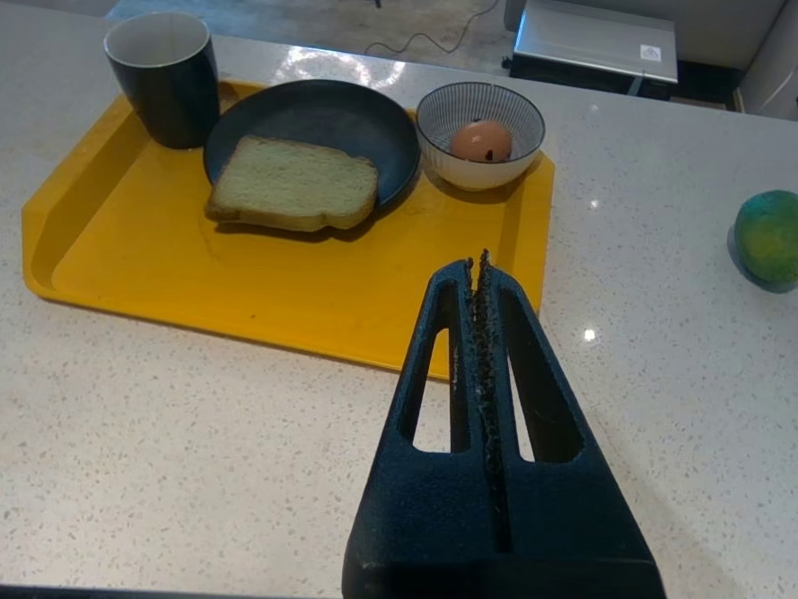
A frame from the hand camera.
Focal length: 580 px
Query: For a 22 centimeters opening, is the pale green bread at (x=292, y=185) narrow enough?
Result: Yes
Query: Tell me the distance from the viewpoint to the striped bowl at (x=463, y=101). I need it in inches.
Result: 21 inches
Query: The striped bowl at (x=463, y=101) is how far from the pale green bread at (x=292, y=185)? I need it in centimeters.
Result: 18 centimeters
